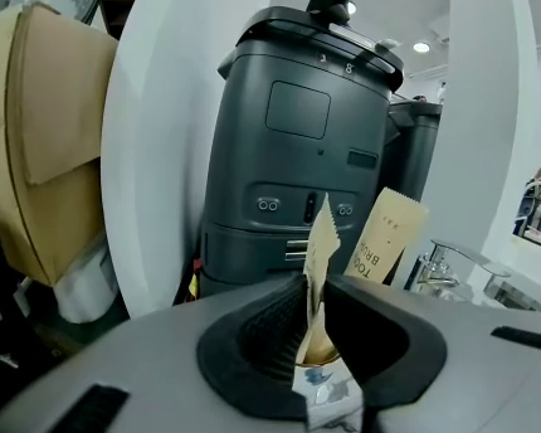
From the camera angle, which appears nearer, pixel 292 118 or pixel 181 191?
pixel 292 118

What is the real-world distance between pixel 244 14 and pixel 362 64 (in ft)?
3.57

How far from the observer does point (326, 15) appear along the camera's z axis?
26.7 cm

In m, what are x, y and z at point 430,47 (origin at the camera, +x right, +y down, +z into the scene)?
(4.913, -5.417, 3.190)

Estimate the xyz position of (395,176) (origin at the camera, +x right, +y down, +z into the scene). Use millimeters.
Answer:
(581, -175, 749)

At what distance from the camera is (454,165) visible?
35.5 cm

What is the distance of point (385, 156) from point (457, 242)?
570mm

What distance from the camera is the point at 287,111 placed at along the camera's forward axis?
1.405 feet

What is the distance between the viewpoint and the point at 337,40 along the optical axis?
341 millimetres

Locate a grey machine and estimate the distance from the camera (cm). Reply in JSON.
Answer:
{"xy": [290, 140], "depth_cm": 45.6}

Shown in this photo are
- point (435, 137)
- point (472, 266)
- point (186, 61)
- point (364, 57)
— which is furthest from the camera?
point (435, 137)

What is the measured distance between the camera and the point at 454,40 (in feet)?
0.85

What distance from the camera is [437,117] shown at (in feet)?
1.78

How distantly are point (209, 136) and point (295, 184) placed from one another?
2.345 feet

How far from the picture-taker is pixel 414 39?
3278mm

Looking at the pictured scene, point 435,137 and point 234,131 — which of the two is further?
point 435,137

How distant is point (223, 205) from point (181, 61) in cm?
42.2

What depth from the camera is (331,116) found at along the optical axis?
1.443 ft

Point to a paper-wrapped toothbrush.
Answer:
(325,234)
